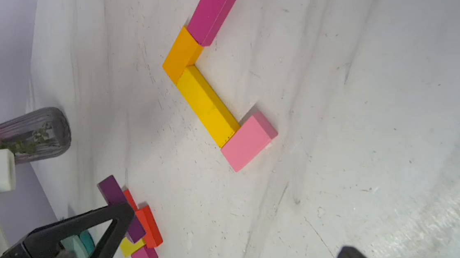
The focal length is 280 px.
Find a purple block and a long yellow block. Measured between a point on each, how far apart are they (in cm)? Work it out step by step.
Purple block: pixel (110, 189), depth ~ 25.4 cm
Long yellow block: pixel (217, 119), depth ~ 29.8 cm
Difference in the image plane ~ 11.6 cm
Depth difference = 29.8 - 25.4 = 4.4 cm
Straight-line distance = sqrt(difference in the image plane**2 + depth difference**2) = sqrt(11.6**2 + 4.4**2) = 12.4 cm
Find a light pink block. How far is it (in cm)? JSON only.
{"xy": [255, 134], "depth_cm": 27.0}
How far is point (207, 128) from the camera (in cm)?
31.0
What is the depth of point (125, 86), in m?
0.426
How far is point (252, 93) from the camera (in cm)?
28.1
